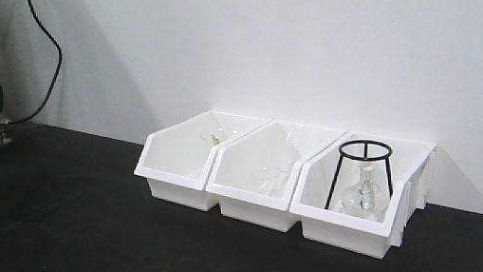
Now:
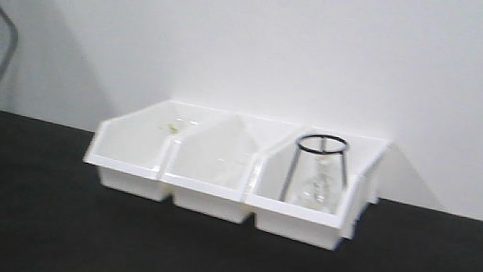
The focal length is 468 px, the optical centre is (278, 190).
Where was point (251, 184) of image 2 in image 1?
[295, 193]
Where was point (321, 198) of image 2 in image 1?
[366, 205]
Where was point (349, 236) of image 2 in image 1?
[397, 243]
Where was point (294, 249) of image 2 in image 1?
[341, 257]
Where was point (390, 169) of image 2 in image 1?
[436, 173]
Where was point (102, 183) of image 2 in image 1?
[152, 194]
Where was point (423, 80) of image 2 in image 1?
[469, 82]
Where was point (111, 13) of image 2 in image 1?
[154, 29]
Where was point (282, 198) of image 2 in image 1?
[326, 206]
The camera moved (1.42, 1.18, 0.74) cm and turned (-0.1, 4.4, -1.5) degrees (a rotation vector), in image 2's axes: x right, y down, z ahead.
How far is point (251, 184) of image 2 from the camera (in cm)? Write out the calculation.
Same point in image 1: (295, 193)
Lens distortion: small
Corrected for the turn = (295, 193) rotated by (0.1, -4.4, 1.5) degrees = (259, 192)
Parallax in x = 259 - 251 = 8 px, too small to triangulate
Depth by eye ≈ 70.2 cm
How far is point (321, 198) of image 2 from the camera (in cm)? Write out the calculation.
Same point in image 1: (366, 205)
Lens distortion: small
Corrected for the turn = (366, 205) rotated by (0.1, -4.4, 1.5) degrees = (329, 206)
Parallax in x = 329 - 321 = 8 px, too small to triangulate
Depth by eye ≈ 75.3 cm
